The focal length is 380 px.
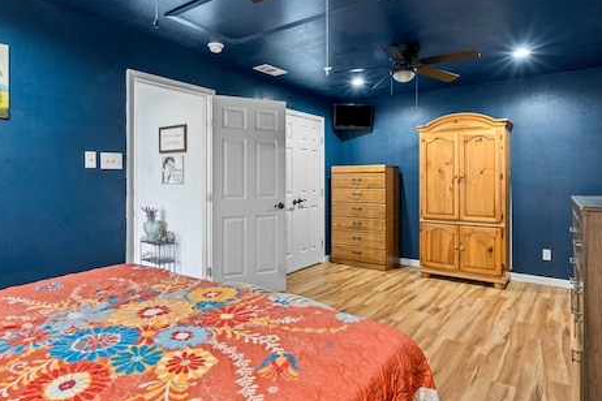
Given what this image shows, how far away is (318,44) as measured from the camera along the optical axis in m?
3.43

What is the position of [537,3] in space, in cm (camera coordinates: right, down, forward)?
(163, -137, 264)

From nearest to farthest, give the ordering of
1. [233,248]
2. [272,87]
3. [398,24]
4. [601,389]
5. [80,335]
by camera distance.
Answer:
1. [80,335]
2. [601,389]
3. [398,24]
4. [233,248]
5. [272,87]

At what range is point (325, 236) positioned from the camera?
5.55 metres

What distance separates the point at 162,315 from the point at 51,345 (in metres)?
0.38

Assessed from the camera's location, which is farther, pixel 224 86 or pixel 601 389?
pixel 224 86

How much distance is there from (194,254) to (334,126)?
9.98 feet

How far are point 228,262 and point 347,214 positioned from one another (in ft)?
7.16

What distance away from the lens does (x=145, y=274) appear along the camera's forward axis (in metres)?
2.03

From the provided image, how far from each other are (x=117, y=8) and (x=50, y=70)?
0.64 metres

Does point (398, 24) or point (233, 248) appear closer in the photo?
point (398, 24)

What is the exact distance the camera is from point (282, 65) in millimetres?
4012

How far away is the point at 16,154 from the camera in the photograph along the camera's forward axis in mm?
2357

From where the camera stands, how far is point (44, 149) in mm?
2496

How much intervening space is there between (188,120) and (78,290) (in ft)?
7.97

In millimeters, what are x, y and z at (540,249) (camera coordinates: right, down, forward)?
(2774, 558, 4560)

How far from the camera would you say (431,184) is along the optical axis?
183 inches

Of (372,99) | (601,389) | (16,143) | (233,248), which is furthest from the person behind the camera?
(372,99)

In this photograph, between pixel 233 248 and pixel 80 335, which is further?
pixel 233 248

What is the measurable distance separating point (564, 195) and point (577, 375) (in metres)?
2.57

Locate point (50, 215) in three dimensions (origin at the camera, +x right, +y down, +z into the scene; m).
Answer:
(-1.74, 0.10, 2.54)

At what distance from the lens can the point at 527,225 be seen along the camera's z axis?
15.2 feet

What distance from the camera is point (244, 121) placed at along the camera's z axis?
3.83m
